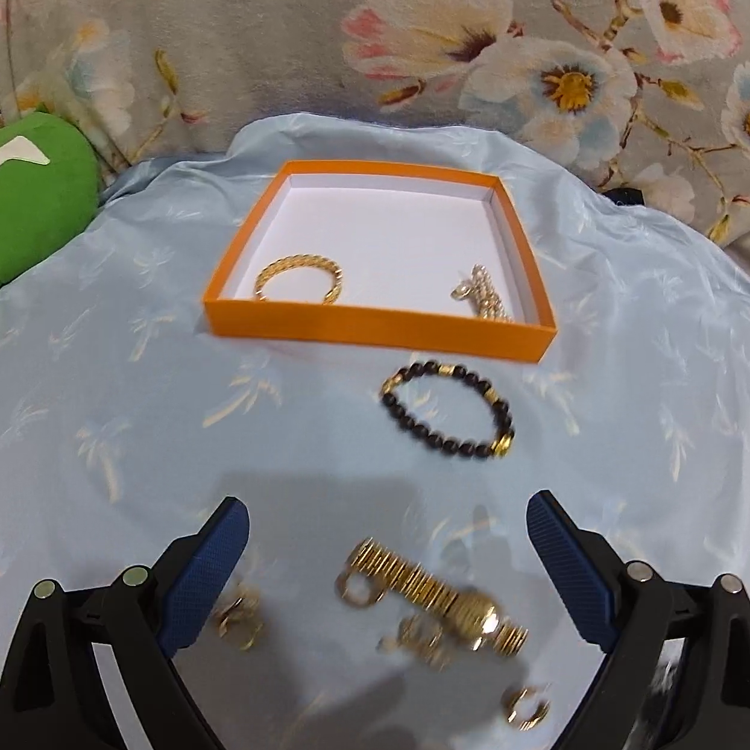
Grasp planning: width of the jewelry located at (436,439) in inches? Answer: 2.8
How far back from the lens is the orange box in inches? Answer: 11.4
